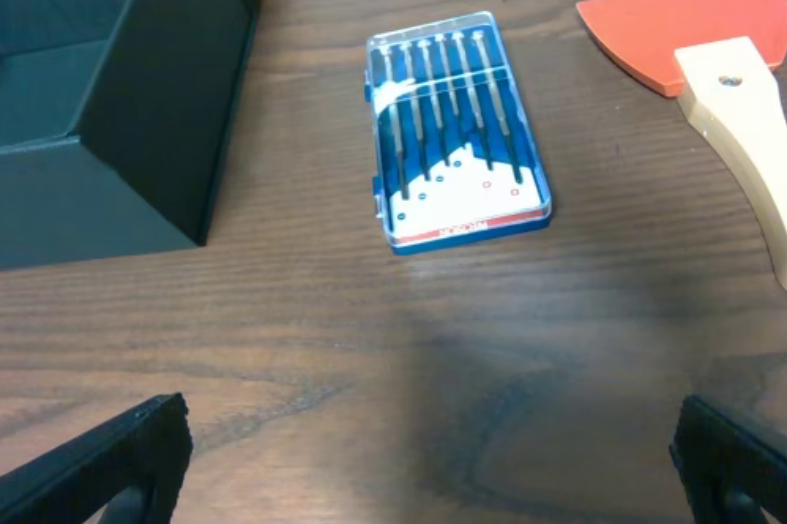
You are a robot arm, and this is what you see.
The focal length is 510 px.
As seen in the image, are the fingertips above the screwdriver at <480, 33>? no
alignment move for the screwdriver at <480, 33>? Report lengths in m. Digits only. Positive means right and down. 0.027, -0.063
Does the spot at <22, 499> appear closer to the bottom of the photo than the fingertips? yes
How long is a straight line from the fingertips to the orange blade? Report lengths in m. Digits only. 0.257
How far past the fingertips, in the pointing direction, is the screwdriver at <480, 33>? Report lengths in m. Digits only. 0.225
